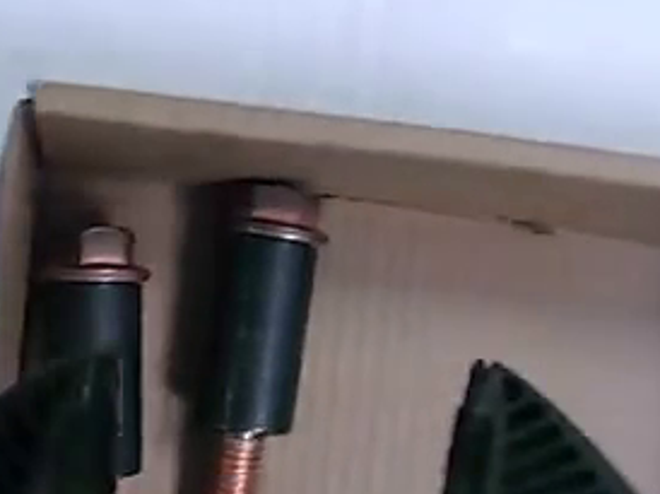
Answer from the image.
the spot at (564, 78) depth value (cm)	22.2
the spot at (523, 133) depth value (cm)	22.0
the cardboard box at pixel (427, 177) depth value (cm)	17.6
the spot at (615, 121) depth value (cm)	22.4
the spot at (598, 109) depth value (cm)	22.3
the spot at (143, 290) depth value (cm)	19.0
